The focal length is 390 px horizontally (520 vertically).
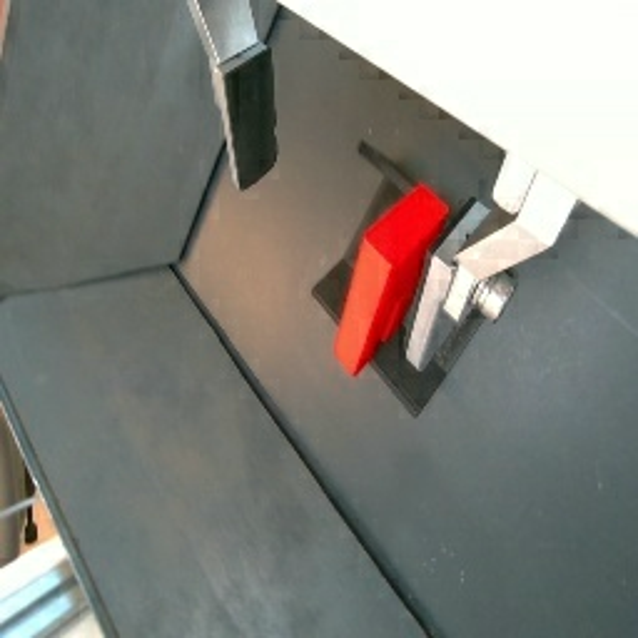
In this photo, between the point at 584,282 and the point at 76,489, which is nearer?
the point at 584,282

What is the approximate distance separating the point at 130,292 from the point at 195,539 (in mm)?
229

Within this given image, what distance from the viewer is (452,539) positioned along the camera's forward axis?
0.334m

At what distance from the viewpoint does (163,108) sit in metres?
0.397

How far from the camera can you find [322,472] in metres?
0.394

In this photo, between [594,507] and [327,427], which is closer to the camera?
[594,507]

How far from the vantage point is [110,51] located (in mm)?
371

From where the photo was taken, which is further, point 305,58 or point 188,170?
point 188,170

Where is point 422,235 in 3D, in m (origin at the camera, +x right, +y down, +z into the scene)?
(0.068, -0.039, 0.240)

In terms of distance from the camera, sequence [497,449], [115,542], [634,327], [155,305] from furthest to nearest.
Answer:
[155,305] → [115,542] → [497,449] → [634,327]

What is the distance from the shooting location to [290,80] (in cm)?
37.9

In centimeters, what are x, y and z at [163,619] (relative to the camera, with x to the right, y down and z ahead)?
(-13.2, 20.0, 34.2)

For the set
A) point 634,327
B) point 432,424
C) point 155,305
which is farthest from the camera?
point 155,305

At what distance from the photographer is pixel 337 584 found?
35.4cm

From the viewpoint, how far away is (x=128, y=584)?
352 millimetres

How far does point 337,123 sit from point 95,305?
31.8cm

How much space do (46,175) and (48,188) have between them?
10mm

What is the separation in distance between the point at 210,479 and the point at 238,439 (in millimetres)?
39

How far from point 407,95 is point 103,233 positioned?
34.7 cm

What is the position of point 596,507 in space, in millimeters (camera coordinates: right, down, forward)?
(208, 103, 280)

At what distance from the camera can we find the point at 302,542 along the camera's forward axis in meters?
0.366

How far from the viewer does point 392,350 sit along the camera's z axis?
32.4cm
